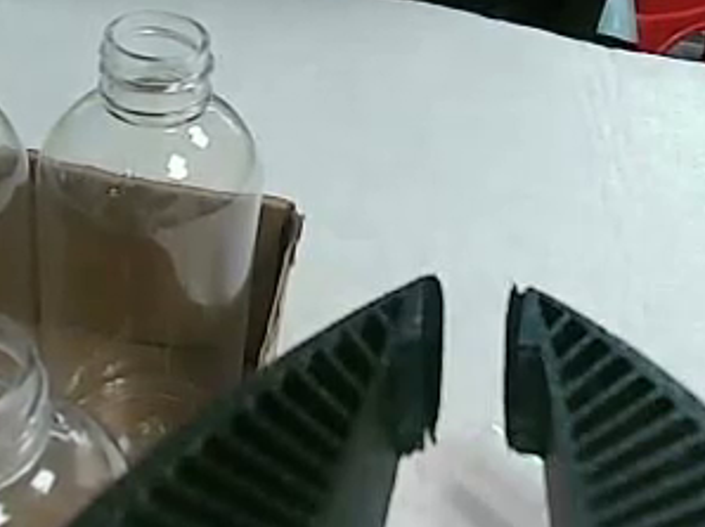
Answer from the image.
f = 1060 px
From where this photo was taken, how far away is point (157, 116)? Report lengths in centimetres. 20.9 centimeters
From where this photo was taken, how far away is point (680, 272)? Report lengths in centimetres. 35.4 centimeters
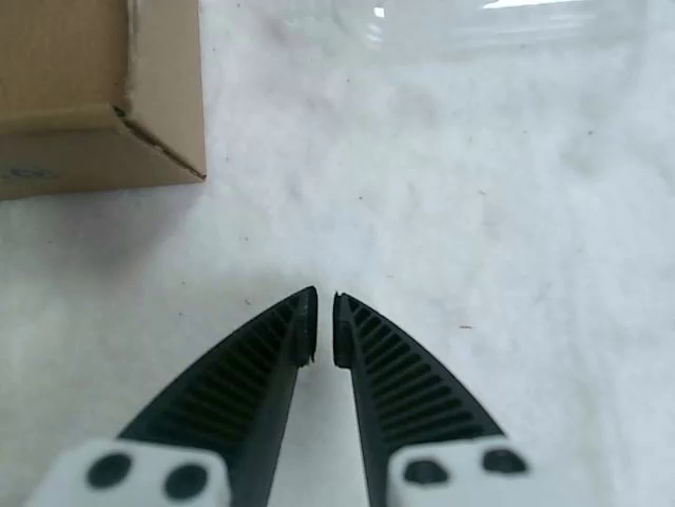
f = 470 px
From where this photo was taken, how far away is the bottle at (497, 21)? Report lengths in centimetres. 17.7 centimeters
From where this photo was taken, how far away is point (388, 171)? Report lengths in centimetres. 17.6 centimeters
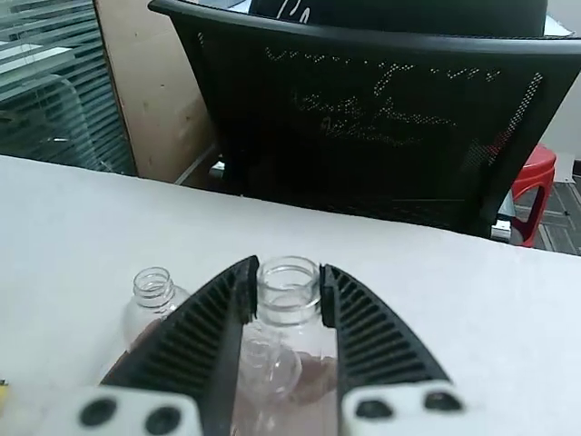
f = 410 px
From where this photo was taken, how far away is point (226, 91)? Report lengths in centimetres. 55.0 centimeters
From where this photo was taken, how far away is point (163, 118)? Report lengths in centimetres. 116.8 centimeters
